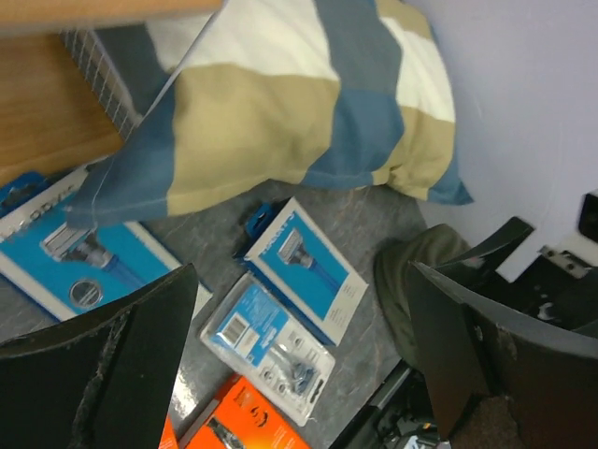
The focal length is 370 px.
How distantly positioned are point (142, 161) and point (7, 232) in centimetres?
14.0

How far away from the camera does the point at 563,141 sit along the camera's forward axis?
60.1 cm

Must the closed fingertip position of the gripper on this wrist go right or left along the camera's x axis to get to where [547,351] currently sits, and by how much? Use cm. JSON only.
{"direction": "right", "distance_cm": 4.4}

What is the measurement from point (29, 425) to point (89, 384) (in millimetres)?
13

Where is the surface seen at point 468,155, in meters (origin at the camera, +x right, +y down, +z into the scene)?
(0.322, -0.137, 0.715)

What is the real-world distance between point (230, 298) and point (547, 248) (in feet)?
1.13

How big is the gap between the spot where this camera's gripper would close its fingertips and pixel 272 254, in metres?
0.33

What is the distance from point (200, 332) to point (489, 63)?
2.088 feet

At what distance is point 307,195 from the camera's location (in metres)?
0.58

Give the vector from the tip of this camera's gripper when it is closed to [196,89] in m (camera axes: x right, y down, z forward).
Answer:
(-0.085, -0.128, 0.144)

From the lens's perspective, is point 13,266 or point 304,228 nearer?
point 13,266

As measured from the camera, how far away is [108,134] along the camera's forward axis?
15.65 inches

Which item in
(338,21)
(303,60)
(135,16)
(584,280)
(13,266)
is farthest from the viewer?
(338,21)

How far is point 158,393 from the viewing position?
0.11 m

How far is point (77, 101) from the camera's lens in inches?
15.14

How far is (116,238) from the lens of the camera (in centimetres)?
36.4

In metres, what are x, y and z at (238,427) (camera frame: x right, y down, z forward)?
(-0.074, 0.227, 0.409)

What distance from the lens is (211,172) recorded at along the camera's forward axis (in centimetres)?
32.7

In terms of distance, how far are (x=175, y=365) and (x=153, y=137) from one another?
0.22 metres

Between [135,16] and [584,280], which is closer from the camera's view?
[135,16]

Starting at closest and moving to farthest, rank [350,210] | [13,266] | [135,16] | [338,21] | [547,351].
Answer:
[547,351], [135,16], [13,266], [338,21], [350,210]

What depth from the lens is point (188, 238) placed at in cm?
44.4

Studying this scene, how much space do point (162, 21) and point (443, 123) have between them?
47.2cm

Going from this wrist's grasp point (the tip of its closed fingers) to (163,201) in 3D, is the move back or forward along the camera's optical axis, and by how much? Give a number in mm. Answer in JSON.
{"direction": "forward", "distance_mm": 169}

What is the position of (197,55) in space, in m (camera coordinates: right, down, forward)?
(-0.088, -0.140, 0.300)

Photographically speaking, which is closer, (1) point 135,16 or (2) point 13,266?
(1) point 135,16

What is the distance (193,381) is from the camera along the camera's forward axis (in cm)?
41.1
